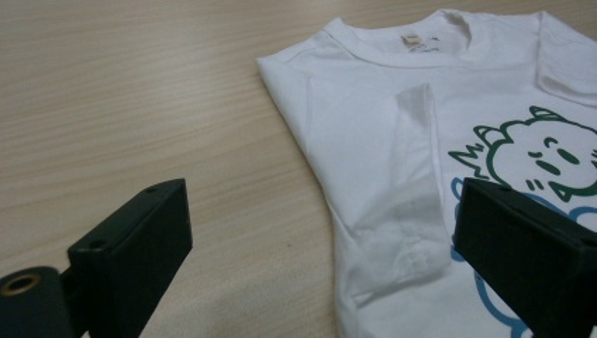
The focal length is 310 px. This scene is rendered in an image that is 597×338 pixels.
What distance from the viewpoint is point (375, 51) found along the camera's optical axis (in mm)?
246

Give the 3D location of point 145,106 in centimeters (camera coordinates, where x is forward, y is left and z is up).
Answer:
(19.8, 9.9, 4.1)

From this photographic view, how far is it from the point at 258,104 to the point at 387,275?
133mm

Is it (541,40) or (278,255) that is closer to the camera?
(278,255)

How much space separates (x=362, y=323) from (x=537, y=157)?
0.154m

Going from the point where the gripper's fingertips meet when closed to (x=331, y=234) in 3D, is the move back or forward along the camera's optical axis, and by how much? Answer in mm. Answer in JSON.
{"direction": "forward", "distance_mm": 39}

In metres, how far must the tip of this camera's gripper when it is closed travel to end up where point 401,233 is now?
0.048

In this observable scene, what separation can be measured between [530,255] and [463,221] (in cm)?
2.0

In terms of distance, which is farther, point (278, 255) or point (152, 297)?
point (278, 255)

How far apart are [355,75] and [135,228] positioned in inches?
7.80

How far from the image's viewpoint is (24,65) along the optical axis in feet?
0.704

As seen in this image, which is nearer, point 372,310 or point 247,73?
point 372,310

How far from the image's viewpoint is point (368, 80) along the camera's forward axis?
0.739 ft

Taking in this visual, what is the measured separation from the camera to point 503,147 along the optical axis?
19.1 centimetres

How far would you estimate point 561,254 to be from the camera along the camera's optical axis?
0.060 meters

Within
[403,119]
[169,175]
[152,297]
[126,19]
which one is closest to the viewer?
[152,297]

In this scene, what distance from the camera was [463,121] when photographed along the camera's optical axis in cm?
20.5

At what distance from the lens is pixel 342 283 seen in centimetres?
13.0

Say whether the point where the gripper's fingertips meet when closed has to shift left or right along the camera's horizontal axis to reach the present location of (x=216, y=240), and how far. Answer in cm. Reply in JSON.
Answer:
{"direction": "left", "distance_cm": 4.9}

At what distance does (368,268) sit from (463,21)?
0.896 feet

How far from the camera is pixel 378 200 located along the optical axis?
147 mm

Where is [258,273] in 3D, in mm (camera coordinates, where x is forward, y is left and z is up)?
(138, 18, -47)

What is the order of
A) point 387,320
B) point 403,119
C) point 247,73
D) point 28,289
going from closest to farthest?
point 28,289 → point 387,320 → point 403,119 → point 247,73

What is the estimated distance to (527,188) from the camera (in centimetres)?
17.3

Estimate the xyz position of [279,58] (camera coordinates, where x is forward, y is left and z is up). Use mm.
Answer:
(231, 14, 84)

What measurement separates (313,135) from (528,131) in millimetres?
147

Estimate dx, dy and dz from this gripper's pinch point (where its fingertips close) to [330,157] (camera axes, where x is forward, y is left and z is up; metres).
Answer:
(0.057, -0.008, 0.014)
